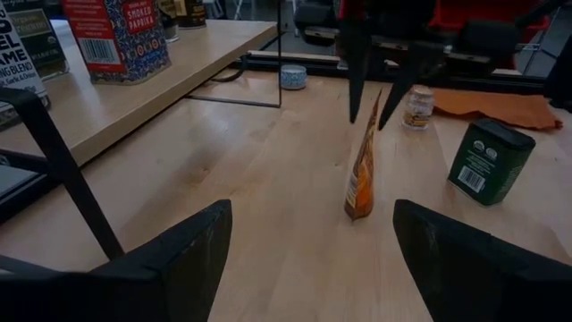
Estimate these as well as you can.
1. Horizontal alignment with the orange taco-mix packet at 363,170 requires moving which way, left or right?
That's right.
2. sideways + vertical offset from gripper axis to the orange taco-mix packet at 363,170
It's 6.2 cm right and 4.6 cm down in the gripper's frame.
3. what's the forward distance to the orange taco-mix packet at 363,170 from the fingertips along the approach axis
Looks like 16.5 cm.
